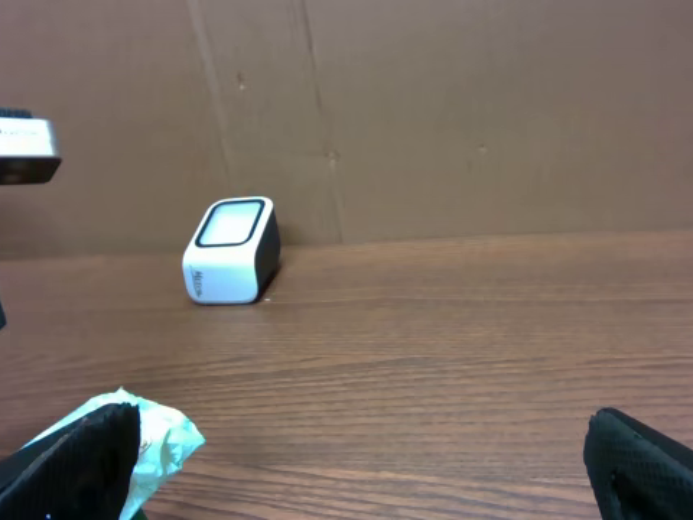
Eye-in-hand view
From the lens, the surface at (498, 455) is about 30.2 cm away.
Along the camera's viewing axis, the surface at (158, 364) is 45.8 cm out.
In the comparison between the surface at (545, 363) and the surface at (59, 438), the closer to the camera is the surface at (59, 438).
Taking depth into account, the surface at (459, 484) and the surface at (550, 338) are 17.0 cm apart.
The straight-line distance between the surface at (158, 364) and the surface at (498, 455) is 32.2 cm.
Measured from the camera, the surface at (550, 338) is 40.0 cm away.
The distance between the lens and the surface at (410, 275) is 54.2 cm.
